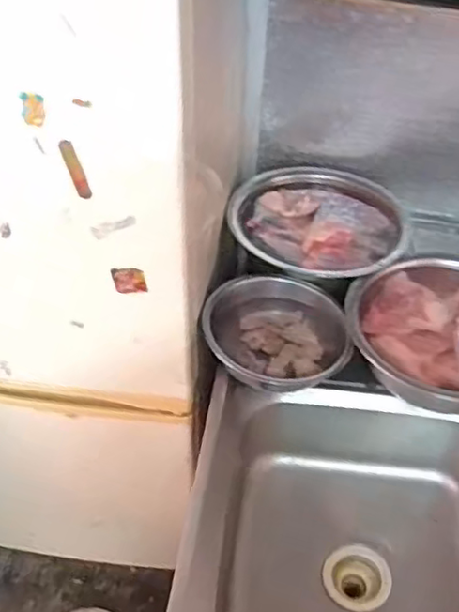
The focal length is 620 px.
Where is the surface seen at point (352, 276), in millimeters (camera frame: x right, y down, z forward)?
(212, -50, 1070)

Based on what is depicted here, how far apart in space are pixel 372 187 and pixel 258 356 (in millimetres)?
472

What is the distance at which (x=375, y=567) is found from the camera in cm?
96.9

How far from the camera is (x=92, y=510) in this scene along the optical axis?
1339 mm

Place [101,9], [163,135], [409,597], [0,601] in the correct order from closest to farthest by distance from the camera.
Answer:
[101,9] < [163,135] < [409,597] < [0,601]

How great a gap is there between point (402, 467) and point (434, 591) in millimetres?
219

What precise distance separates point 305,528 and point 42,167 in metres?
0.679

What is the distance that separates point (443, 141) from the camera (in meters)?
1.320

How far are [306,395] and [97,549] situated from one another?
702 mm

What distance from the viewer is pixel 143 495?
130.0 centimetres

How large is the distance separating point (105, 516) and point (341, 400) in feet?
2.084

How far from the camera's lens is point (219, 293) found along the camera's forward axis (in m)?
1.048

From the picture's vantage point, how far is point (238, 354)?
1006 mm

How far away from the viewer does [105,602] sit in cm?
158.3

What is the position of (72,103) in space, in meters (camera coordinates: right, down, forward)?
(-0.170, -0.219, 0.722)

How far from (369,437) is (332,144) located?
2.073 feet

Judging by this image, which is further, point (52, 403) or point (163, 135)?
point (52, 403)

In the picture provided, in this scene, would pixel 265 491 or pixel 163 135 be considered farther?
pixel 265 491

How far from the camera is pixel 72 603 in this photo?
1.579 metres

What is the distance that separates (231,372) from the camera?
0.992m

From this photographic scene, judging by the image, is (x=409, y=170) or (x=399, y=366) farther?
(x=409, y=170)

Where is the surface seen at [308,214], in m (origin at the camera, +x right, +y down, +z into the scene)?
(0.154, -0.176, 1.223)

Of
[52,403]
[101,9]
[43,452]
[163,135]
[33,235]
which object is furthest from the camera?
[43,452]
